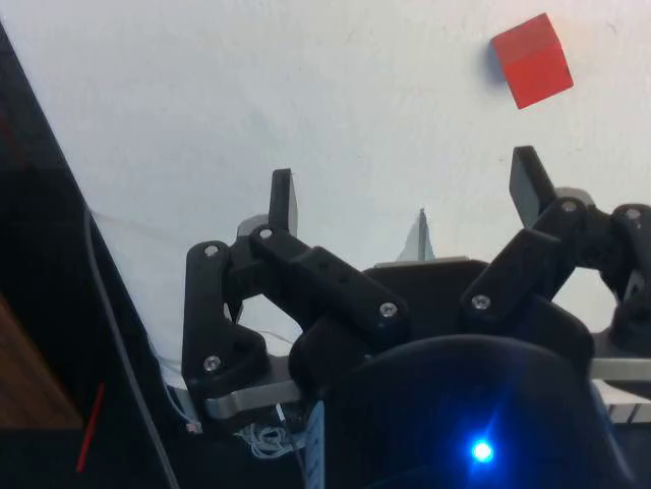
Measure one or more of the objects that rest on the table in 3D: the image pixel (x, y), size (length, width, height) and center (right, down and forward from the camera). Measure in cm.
red cube: [531, 56]; [4.8, 4.7, 5.4]; [17.7, -16.1, 54.0] cm

